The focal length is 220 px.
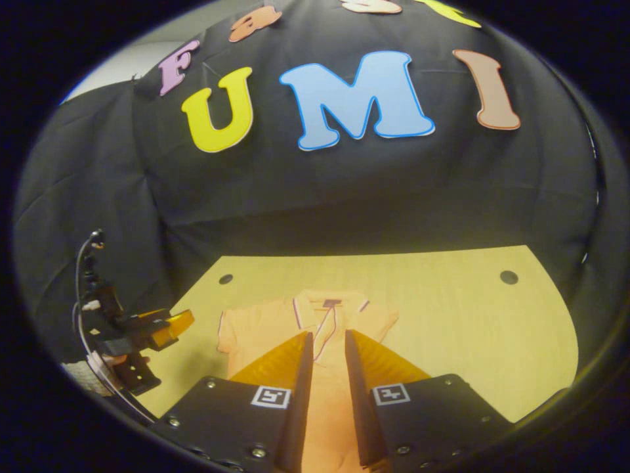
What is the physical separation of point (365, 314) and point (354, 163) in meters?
0.412

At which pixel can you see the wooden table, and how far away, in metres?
[471,328], 0.290 metres

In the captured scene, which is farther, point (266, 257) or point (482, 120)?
point (266, 257)

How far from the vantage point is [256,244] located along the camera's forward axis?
29.42 inches

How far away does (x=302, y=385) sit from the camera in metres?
0.080

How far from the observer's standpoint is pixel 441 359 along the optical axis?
256 mm

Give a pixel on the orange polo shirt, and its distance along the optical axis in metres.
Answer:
[264,325], 0.429 metres

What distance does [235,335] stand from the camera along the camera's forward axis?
406 mm

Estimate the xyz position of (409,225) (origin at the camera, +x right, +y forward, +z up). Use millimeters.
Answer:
(267, 554, 36)

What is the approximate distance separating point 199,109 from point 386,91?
1.943 ft

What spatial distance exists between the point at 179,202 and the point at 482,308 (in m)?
1.101

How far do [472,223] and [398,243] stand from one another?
9.50 inches

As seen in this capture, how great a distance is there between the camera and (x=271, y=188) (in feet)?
2.003

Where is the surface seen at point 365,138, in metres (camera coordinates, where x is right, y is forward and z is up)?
(0.121, 0.462, 0.276)

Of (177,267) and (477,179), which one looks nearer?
(477,179)

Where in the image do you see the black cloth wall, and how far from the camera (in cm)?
(365,191), 53.7 cm

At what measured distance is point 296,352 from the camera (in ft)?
0.374

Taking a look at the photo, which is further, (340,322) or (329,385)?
(340,322)

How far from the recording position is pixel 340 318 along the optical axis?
0.413m

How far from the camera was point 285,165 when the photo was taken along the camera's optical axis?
0.557 m
